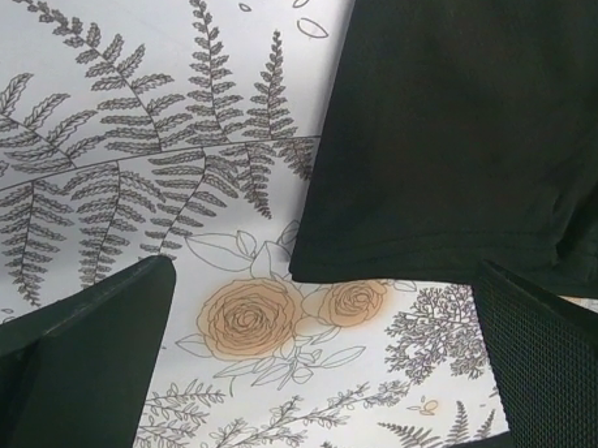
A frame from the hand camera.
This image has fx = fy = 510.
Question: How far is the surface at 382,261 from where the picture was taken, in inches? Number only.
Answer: 7.5

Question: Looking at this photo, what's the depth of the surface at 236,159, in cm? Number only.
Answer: 16.1

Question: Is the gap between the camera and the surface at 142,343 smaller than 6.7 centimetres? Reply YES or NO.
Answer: NO

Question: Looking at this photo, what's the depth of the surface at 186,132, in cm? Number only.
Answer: 15.2

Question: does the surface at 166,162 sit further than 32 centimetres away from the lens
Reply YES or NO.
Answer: NO

